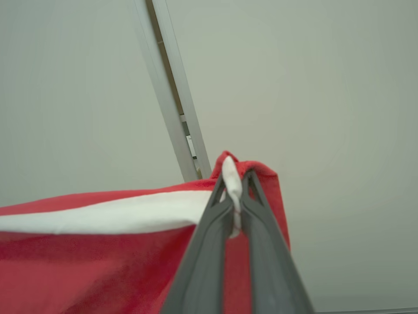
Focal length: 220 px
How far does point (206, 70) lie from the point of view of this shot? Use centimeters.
Approx. 50.0 centimeters
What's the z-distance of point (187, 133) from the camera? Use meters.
Approx. 0.584 meters
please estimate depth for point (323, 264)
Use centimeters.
Approx. 58.8 centimeters
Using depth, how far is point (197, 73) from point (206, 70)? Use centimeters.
Approx. 2.4 centimeters
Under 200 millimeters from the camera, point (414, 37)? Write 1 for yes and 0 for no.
0
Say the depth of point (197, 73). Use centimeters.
Approx. 50.8 centimeters
